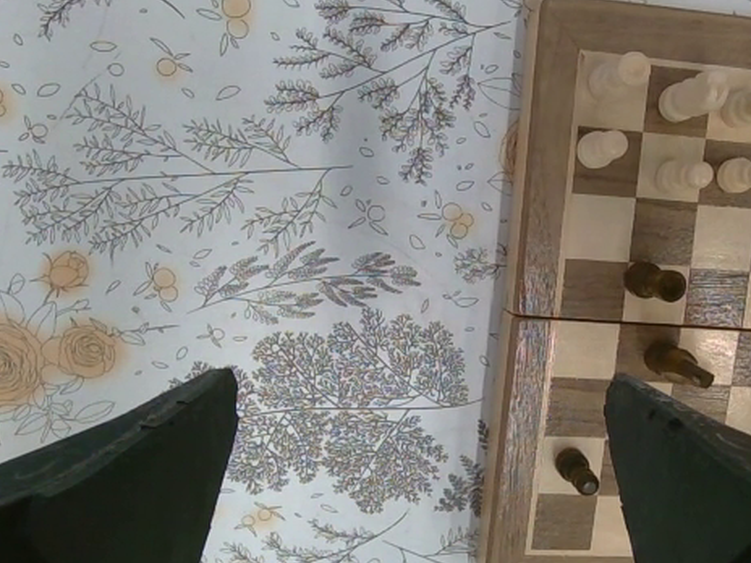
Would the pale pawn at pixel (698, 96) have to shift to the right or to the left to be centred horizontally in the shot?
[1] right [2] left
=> 2
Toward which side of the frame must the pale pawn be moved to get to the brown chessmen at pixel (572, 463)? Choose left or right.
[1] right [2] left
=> 2
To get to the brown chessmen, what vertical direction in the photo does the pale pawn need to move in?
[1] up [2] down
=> 2
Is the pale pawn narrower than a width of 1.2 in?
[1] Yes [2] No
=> 1
